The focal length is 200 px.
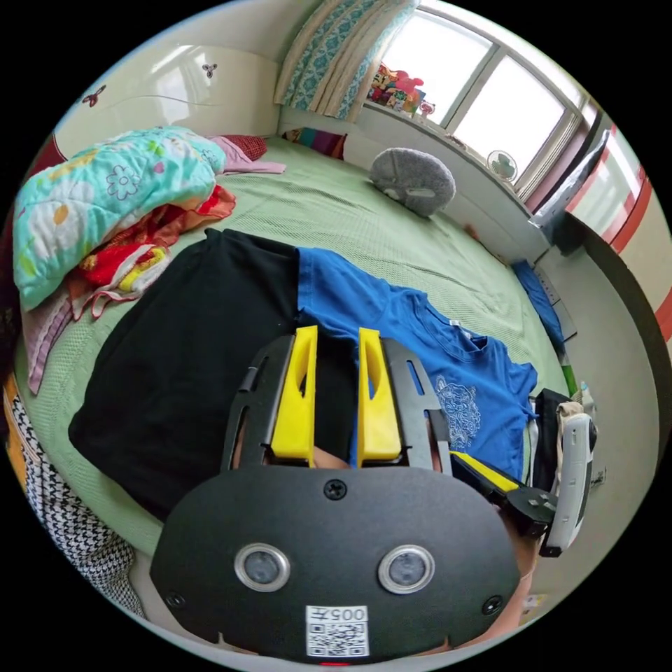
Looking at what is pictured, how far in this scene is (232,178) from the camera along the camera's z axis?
1.794 feet

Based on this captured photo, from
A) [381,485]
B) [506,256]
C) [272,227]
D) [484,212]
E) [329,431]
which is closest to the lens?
[381,485]

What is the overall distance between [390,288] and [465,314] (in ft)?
1.03

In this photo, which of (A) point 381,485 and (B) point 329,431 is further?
(B) point 329,431

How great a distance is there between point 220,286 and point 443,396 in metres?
0.45

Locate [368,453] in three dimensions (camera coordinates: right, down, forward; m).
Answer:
(0.011, 0.040, 0.063)

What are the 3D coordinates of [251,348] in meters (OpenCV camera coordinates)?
(-0.103, 0.009, 0.222)

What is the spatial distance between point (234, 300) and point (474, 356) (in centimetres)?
54.3

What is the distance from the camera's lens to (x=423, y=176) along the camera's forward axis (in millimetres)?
793

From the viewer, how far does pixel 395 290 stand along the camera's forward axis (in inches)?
17.45

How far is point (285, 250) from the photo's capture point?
0.34m

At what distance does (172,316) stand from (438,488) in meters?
0.27

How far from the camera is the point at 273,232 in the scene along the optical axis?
0.46 meters

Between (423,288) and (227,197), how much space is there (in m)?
0.67

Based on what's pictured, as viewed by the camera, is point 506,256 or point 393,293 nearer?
point 393,293

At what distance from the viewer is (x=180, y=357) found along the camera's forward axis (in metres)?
0.17

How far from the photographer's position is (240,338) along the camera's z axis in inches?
8.71

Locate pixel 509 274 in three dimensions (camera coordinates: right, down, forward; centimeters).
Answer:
(142.8, -55.8, 121.0)

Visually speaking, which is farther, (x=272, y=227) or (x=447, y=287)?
(x=447, y=287)

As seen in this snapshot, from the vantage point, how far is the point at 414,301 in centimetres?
43.6

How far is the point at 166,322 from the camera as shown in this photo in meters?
0.17

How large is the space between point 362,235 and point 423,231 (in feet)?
1.69

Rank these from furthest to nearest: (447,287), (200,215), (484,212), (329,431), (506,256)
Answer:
(506,256) → (484,212) → (447,287) → (200,215) → (329,431)
